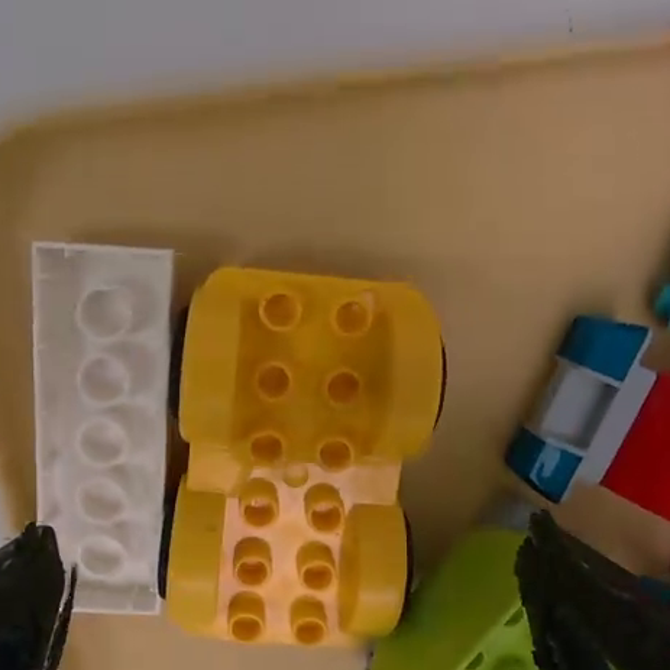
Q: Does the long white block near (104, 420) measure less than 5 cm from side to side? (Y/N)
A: Y
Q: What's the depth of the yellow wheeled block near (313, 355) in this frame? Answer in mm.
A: roughly 128 mm
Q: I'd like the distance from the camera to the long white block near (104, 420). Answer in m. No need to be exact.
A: roughly 0.14 m
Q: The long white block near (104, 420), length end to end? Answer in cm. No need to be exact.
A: roughly 9 cm
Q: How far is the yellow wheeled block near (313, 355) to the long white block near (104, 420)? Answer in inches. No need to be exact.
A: roughly 2 in
